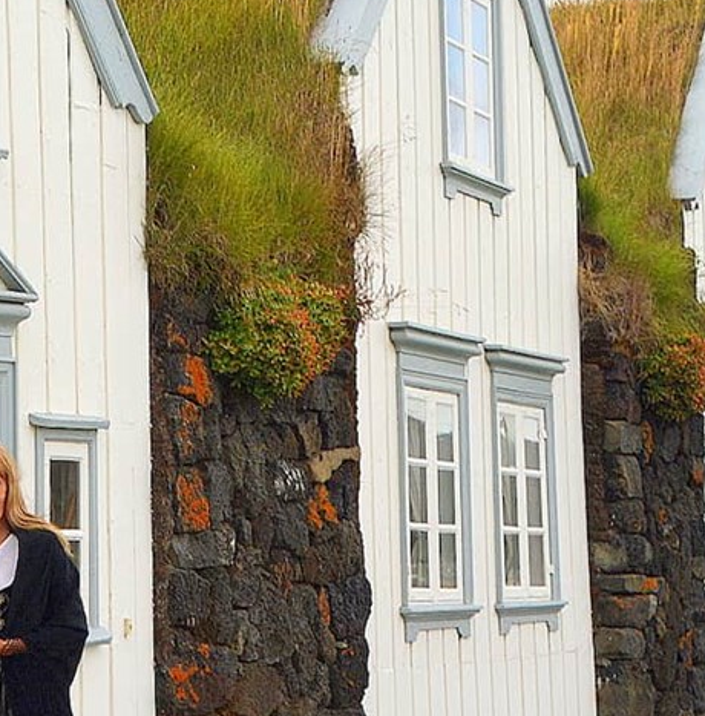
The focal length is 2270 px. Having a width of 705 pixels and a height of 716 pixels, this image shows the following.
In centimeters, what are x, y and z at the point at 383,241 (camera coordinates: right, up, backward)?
(18, 67, -1309)

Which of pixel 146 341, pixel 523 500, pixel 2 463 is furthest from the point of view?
pixel 523 500

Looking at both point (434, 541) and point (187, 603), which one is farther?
point (434, 541)

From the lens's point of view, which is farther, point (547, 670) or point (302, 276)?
point (547, 670)

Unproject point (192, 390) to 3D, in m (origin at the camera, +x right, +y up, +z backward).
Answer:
(-0.76, -0.15, -10.80)

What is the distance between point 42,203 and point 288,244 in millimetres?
2002

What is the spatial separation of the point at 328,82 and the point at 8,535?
4.78 metres

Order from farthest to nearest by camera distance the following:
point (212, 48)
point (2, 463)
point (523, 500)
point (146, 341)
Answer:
point (523, 500), point (212, 48), point (146, 341), point (2, 463)

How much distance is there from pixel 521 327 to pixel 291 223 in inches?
149

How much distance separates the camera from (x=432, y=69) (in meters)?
14.1

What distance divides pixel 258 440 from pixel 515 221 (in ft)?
14.5

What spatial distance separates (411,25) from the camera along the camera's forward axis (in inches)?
544

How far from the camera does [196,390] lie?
10.8 metres

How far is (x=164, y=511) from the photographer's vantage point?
1063cm

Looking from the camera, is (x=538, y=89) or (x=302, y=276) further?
(x=538, y=89)

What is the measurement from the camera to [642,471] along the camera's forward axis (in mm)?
16504

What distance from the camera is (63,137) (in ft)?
33.1

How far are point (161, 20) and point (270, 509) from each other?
311 centimetres

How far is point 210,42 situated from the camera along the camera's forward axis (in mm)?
12589

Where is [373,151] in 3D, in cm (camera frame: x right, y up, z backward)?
(12, 119, -1302)

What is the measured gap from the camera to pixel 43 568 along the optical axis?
8.49 metres

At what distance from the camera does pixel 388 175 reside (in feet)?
43.4

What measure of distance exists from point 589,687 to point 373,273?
4363mm
